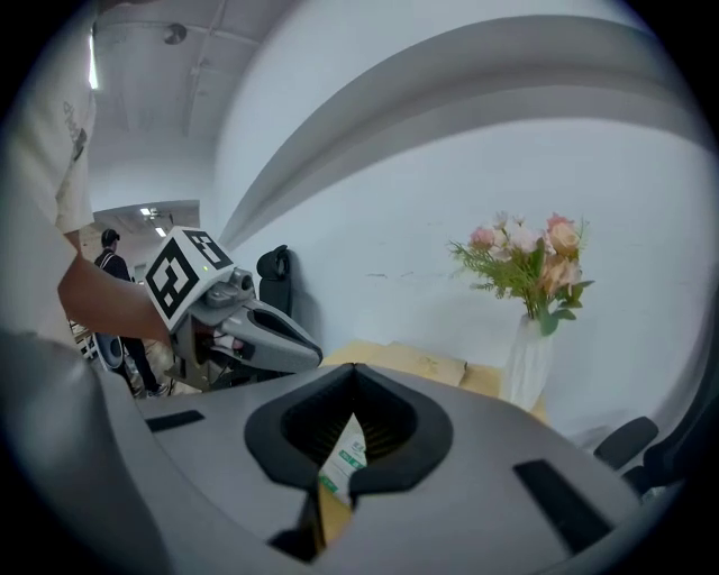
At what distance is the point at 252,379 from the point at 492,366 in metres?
1.09

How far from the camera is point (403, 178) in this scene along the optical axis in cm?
41.5

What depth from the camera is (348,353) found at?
56.9 centimetres

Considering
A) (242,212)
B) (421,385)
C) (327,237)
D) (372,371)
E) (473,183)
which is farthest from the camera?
(242,212)

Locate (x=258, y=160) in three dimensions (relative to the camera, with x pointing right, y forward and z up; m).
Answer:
(-0.463, 0.618, 0.574)

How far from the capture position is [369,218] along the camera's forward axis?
51.6cm

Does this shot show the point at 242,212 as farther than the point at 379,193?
Yes

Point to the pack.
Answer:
(343, 462)

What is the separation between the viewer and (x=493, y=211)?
0.989 feet

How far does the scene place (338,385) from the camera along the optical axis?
0.09 m

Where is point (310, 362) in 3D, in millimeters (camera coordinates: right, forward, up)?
(-48, 156, -78)

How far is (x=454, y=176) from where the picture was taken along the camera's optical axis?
0.34 m

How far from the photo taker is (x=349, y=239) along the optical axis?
583 millimetres

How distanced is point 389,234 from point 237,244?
1.82m

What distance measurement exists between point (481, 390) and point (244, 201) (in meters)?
1.37

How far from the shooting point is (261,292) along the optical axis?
99.3 centimetres

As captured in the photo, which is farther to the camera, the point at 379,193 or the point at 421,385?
the point at 379,193

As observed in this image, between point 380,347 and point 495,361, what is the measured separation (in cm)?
35.6
